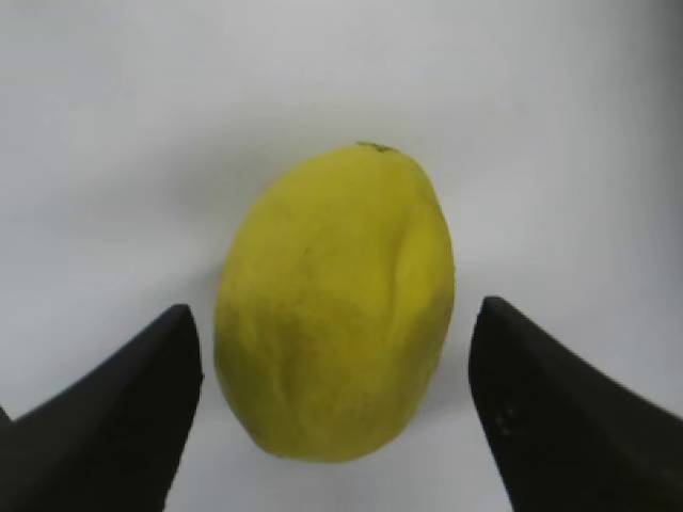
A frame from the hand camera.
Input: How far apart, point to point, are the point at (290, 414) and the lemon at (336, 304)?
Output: 26 mm.
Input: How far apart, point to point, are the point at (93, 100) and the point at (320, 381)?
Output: 99 mm.
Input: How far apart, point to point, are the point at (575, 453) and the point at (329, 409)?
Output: 49 mm.
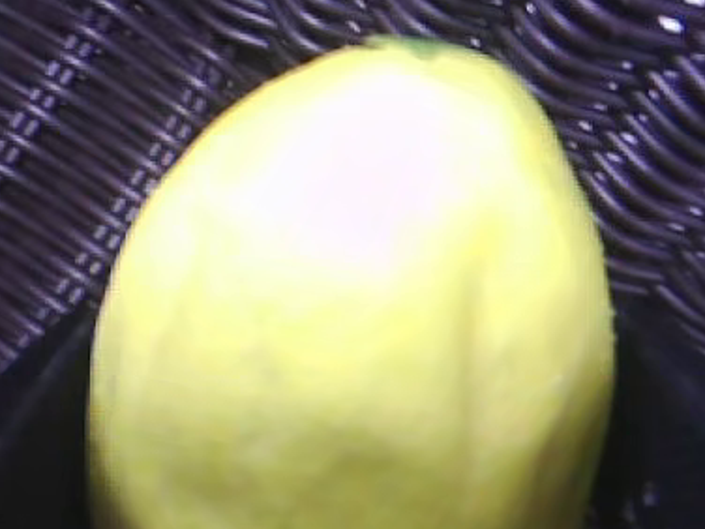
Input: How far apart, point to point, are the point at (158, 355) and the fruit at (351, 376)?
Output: 20 mm.
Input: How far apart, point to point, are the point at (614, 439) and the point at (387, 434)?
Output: 39 mm.
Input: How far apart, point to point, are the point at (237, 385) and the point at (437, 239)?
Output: 23 mm.
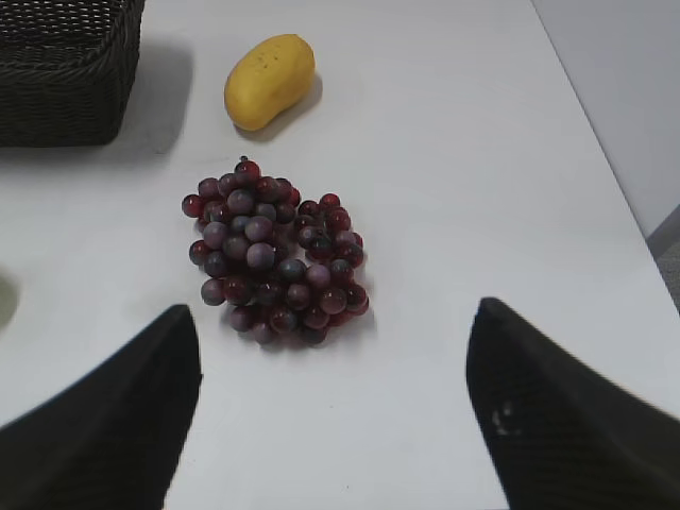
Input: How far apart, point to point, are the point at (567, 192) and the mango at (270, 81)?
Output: 274 mm.
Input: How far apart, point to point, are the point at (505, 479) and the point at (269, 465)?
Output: 244 mm.
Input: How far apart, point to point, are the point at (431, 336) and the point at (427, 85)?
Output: 275 mm.
